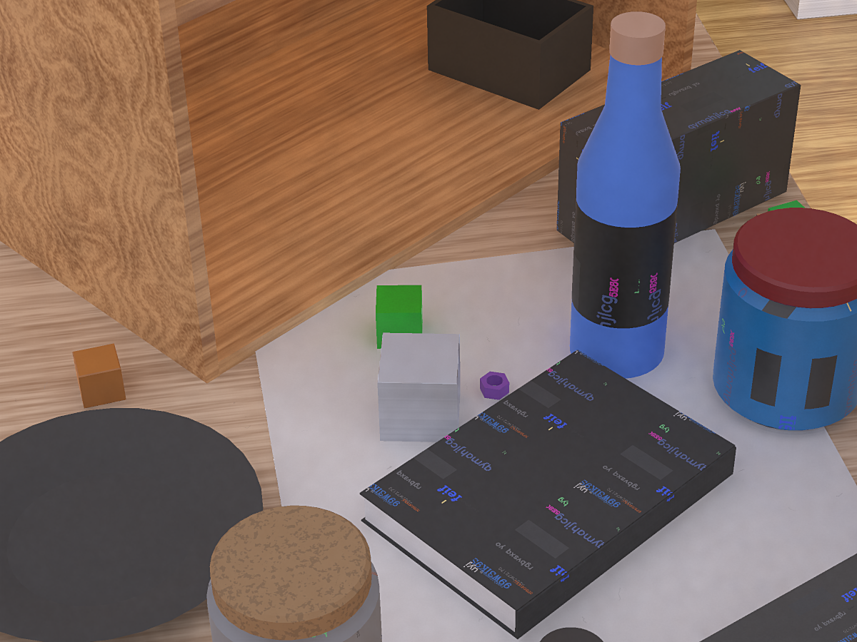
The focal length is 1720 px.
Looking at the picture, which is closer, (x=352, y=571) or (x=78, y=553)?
(x=352, y=571)

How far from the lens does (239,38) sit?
1346mm

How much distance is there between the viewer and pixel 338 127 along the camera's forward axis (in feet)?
4.232

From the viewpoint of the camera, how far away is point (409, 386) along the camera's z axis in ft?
3.280

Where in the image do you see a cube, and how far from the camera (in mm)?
(398, 310), 1080 mm

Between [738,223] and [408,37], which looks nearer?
[738,223]

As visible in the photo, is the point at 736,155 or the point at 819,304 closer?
the point at 819,304

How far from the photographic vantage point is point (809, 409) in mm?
1010

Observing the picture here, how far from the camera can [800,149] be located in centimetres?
246.3

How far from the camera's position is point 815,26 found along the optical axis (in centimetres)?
274.7

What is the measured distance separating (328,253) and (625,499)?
310 mm

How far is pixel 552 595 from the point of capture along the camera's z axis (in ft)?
2.983

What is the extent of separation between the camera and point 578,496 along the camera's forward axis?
95.6 cm

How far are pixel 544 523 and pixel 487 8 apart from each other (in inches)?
22.32

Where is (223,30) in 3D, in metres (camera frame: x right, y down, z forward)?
(-0.159, -0.225, 1.329)

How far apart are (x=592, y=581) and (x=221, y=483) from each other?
0.219 meters

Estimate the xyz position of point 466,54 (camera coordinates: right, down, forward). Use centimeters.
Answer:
(2.9, -20.5, 132.0)

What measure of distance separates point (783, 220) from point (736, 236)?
0.109 ft
